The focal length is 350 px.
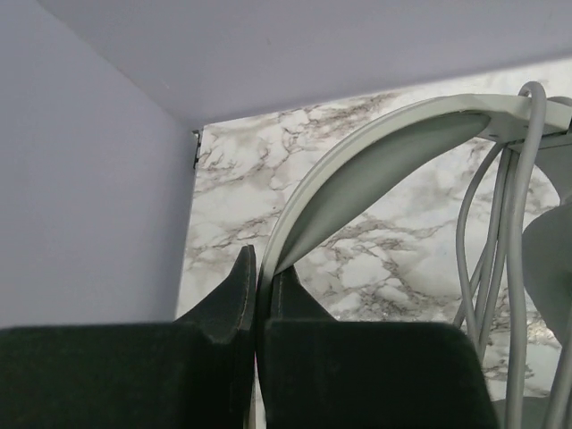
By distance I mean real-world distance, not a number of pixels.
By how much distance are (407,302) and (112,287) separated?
1.198ft

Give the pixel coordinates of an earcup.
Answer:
(552, 258)

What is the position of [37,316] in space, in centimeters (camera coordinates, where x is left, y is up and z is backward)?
(26.0, -10.2, -35.9)

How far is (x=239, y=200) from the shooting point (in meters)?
0.520

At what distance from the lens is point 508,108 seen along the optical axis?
0.117 m

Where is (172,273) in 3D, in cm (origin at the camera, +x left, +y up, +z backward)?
(17.7, -8.4, -53.1)

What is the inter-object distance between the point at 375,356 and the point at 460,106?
104mm

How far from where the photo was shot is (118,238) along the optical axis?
1.512 feet

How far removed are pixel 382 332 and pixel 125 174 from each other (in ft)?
1.670

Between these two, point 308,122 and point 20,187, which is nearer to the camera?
point 20,187

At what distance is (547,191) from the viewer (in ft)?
1.248

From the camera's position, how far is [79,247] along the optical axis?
408 mm

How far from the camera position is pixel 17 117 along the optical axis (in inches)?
14.02

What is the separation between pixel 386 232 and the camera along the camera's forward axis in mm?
429

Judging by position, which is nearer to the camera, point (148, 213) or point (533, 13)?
point (533, 13)

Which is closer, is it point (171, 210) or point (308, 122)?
point (308, 122)

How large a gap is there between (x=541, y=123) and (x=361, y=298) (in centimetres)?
32.5

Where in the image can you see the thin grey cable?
(513,232)

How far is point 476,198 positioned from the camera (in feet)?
1.324
